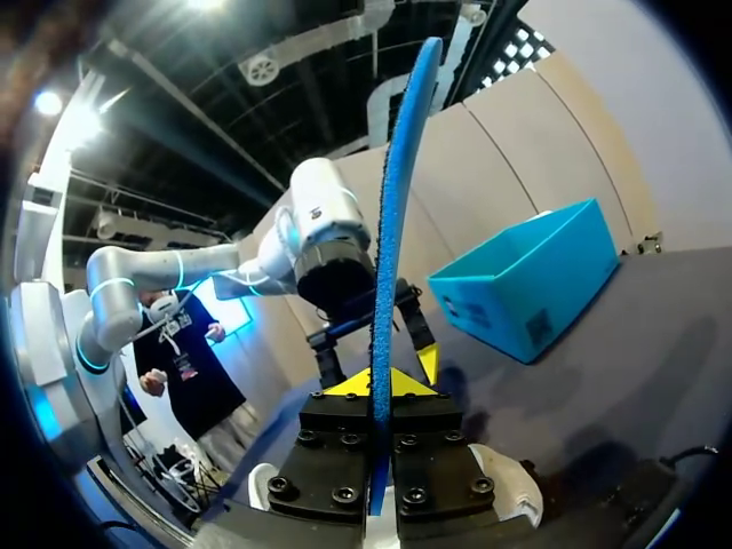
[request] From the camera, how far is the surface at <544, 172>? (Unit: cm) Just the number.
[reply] 145.4
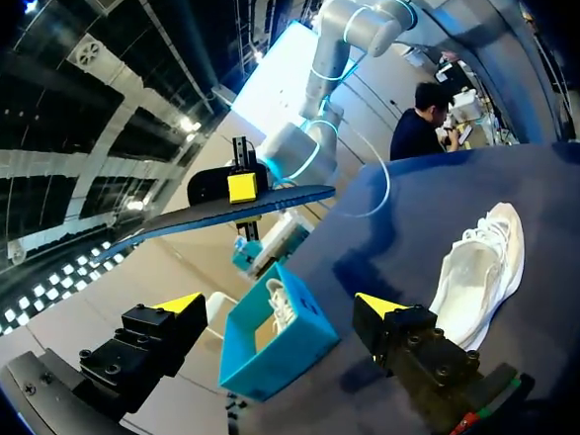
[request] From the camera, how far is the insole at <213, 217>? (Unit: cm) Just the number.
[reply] 13.3
